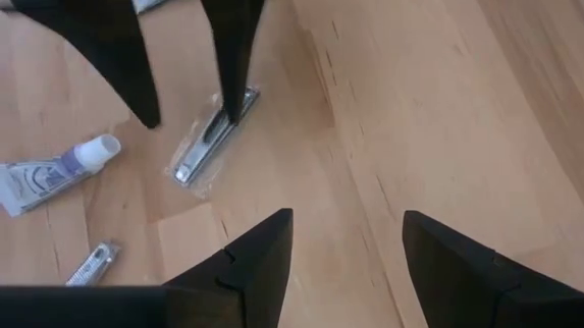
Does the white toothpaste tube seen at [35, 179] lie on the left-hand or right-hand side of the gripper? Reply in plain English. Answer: From the hand's current position, the white toothpaste tube seen at [35, 179] is to the left.
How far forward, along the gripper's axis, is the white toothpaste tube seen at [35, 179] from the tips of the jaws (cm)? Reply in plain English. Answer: The axial distance from the jaws to the white toothpaste tube seen at [35, 179] is 10.5 centimetres.
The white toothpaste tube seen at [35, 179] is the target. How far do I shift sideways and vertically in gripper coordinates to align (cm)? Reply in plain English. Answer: The alignment correction needed for the white toothpaste tube seen at [35, 179] in the gripper frame is 20.3 centimetres left and 3.0 centimetres down.
